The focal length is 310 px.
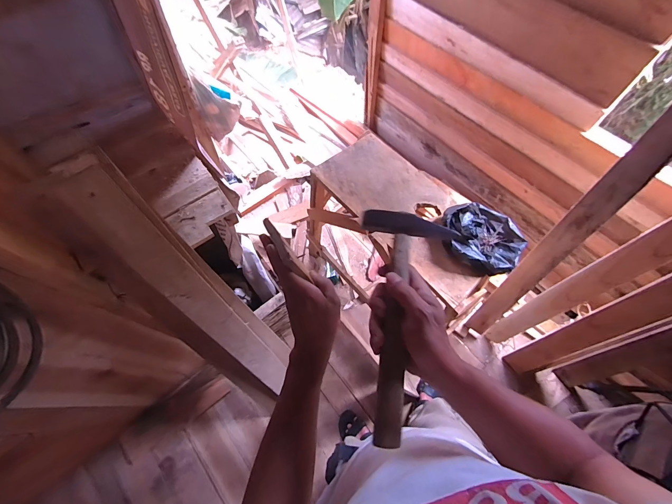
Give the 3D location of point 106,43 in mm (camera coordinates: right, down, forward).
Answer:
(-583, -531, 787)

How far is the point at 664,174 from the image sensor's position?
101.7 centimetres

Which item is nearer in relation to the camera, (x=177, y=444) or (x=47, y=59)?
(x=47, y=59)

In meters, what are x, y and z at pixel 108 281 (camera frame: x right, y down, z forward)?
(-0.517, 0.066, 0.703)

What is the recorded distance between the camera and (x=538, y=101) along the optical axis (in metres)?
1.130

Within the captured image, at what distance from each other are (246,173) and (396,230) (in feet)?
6.213

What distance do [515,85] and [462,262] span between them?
2.452 feet

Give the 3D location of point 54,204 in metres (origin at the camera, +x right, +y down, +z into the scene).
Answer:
(-0.492, -0.083, 0.542)

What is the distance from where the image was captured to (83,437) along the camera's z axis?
1306 millimetres

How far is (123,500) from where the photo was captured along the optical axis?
4.028ft

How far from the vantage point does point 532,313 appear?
1222mm

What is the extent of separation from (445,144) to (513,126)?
38.2 cm

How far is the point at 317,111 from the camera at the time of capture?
1955 millimetres

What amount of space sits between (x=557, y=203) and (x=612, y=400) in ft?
2.874

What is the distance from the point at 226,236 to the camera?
4.643ft

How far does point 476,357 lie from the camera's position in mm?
1401

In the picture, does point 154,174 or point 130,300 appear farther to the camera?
point 154,174

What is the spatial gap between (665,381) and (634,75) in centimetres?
130.3

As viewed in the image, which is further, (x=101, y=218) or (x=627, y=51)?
(x=627, y=51)

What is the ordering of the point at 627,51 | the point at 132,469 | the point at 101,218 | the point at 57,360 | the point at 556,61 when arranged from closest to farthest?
1. the point at 101,218
2. the point at 57,360
3. the point at 627,51
4. the point at 556,61
5. the point at 132,469

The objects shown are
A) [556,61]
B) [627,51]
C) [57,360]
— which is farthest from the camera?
[556,61]

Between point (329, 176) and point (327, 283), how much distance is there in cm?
70.3

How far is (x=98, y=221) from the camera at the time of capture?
586 mm
